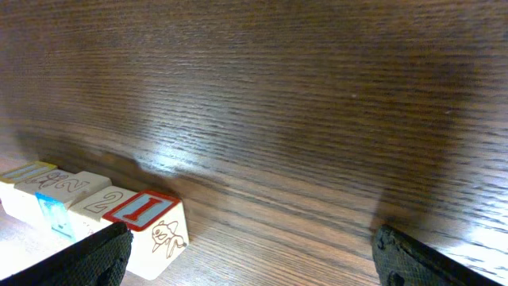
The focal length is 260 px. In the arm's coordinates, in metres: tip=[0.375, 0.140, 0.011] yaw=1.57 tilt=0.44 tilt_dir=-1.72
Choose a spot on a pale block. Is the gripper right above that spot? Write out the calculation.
Pale block: pixel (152, 214)
Where the gripper would land: (274, 202)
Error right in the image ≈ -0.059 m
Error up in the image ≈ -0.015 m
Image right, in the arm's axes = (cos(yaw), sin(yaw)) = (cos(1.57), sin(1.57)) = (0.001, 1.000)
Image up, in the arm's axes = (-sin(yaw), cos(yaw)) = (-1.000, 0.001)
Move = error right × image right + error up × image up = -0.059 × (0.001, 1.000) + (-0.015) × (-1.000, 0.001) = (0.015, -0.059) m
New position = tip + move = (0.375, 0.140) + (0.015, -0.059) = (0.390, 0.081) m
Length of the move = √(0.015² + (-0.059)²) = 0.061 m
Lined up (within 0.02 m)? 0.061 ≥ 0.02, so no
